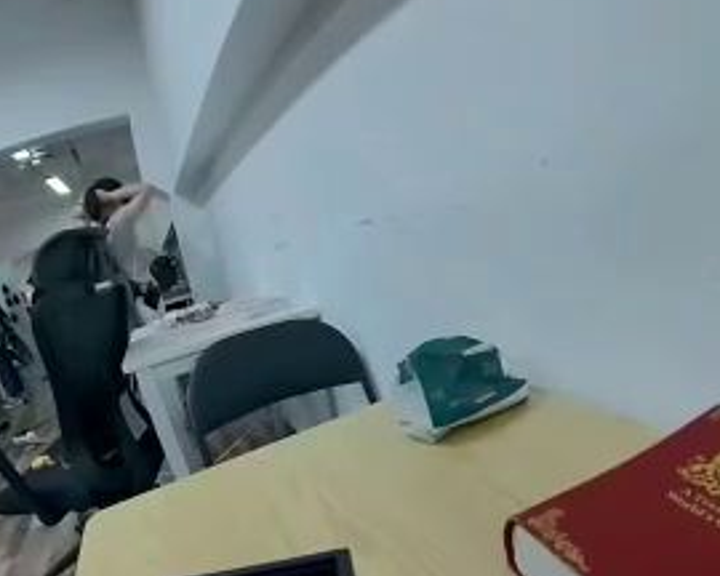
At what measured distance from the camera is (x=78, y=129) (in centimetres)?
273.5

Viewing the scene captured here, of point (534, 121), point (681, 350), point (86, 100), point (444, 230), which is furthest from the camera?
point (86, 100)

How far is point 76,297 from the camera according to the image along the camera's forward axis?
3.343ft

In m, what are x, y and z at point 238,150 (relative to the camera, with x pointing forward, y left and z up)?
(1.714, 0.492, 0.594)

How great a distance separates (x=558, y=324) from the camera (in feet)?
1.698

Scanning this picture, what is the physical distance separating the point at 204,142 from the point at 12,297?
3.875 m

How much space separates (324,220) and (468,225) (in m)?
0.550

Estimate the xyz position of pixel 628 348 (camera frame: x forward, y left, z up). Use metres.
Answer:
(0.428, -0.310, -0.051)

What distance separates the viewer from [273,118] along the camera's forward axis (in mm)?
1270

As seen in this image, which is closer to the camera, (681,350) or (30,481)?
(681,350)

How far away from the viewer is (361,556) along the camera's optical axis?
27.8 cm

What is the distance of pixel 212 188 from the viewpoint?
2446 mm

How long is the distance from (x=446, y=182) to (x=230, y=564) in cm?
61.4

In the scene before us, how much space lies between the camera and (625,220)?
41.9 cm

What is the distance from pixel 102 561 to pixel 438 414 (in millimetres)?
402

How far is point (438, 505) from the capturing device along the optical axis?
329 millimetres

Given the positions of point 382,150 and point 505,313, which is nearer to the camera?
point 505,313

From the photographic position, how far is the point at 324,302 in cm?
126.0

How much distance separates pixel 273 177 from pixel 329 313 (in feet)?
1.695

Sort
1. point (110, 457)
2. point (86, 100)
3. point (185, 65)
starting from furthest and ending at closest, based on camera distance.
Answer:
point (86, 100), point (185, 65), point (110, 457)

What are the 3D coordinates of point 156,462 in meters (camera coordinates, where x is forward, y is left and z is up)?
(1.234, 0.738, -0.590)

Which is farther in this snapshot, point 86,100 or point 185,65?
point 86,100

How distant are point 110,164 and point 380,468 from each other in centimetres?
473.4
